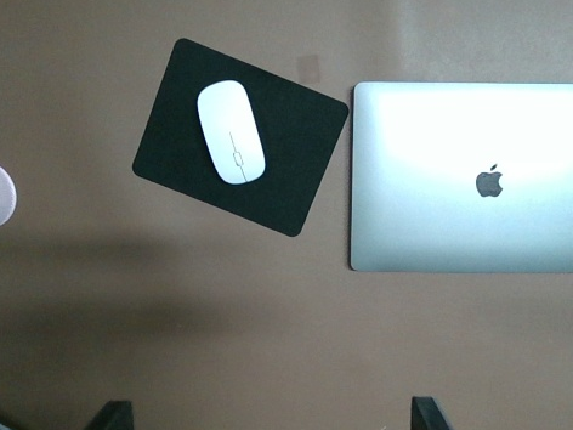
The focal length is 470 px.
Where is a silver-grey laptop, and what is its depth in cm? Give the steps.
Position in the image: (480, 177)
Edges: (490, 272), (491, 85)
Size in the image = sqrt((491 - 490)**2 + (272 - 85)**2) = 187 px
Physical size ~ 20.8 cm
Depth = focal length * physical size / size in the image = 470 * 20.8 / 187 = 52.3 cm
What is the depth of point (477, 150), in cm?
51.7
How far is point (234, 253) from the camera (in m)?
0.549
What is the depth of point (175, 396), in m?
0.579
